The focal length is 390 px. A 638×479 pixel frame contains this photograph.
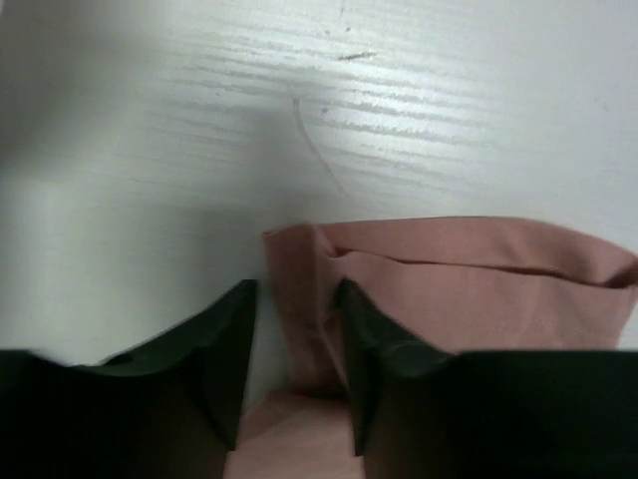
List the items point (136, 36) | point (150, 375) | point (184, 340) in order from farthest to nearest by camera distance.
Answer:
point (136, 36) → point (184, 340) → point (150, 375)

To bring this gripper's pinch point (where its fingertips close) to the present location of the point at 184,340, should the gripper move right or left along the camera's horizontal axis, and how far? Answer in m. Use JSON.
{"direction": "left", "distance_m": 0.023}

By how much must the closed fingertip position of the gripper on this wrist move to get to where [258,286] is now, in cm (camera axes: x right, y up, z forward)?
(-1.5, 0.0, 0.1)

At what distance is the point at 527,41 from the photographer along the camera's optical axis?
131 mm

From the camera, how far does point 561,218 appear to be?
150mm

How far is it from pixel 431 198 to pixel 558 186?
0.049 metres

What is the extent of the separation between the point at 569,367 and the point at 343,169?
0.114 metres

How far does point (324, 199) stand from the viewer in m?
0.143

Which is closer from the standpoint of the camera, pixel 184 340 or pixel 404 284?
pixel 184 340

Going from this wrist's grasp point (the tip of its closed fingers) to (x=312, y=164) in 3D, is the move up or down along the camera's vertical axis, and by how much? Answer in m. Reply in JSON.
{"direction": "up", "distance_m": 0.045}

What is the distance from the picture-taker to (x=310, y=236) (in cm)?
14.1

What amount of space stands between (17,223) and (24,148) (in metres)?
0.028

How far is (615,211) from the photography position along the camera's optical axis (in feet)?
0.493

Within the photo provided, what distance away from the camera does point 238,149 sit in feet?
0.447

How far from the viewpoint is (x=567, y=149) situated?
0.142 metres

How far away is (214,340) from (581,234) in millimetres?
141

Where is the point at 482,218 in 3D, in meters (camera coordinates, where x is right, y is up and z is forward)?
(0.064, 0.009, 0.146)

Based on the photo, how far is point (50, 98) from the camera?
0.128 metres

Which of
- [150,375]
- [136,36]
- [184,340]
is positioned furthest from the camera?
[136,36]

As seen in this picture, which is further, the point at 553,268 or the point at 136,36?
the point at 553,268

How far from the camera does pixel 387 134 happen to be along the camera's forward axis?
0.451 ft

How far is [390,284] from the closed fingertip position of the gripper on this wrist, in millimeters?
35

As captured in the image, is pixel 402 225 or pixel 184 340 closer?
pixel 184 340

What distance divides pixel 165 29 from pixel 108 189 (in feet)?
0.188

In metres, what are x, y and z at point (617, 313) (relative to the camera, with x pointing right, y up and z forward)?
(0.125, -0.029, 0.157)

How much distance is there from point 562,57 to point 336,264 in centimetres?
10.6

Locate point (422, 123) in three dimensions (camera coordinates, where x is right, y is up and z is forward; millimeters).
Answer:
(39, 42, 137)
